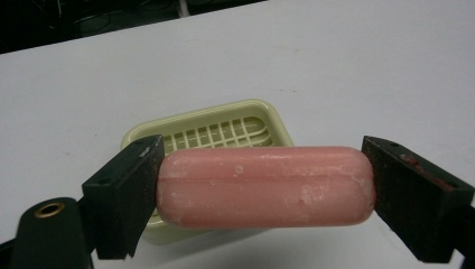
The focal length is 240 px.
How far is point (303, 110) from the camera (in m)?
0.24
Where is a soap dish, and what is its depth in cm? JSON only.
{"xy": [238, 124], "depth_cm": 20.8}
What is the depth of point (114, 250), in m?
0.07
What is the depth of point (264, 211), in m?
0.08
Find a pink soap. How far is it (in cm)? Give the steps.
Position in the image: (250, 187)
Edges: (158, 189), (372, 185)
Apparent size = sqrt((372 - 158)**2 + (189 - 185)**2) = 214 px
Physical size ~ 7.3 cm
Depth = focal length * physical size / apparent size = 240 * 7.3 / 214 = 8.2 cm
